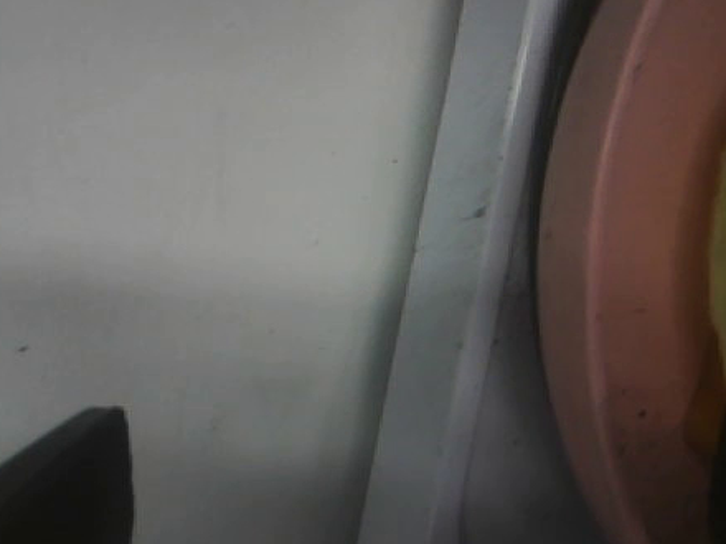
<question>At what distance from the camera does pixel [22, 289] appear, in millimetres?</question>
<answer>Roughly 186 mm</answer>
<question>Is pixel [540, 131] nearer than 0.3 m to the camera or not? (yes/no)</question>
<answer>Yes</answer>
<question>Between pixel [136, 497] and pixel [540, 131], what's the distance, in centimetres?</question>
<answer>Roughly 12.9 cm</answer>
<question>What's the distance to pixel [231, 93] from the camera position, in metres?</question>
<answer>Roughly 0.197 m</answer>
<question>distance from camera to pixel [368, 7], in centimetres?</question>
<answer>Roughly 20.7 cm</answer>
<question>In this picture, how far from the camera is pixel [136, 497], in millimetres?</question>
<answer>Roughly 205 mm</answer>
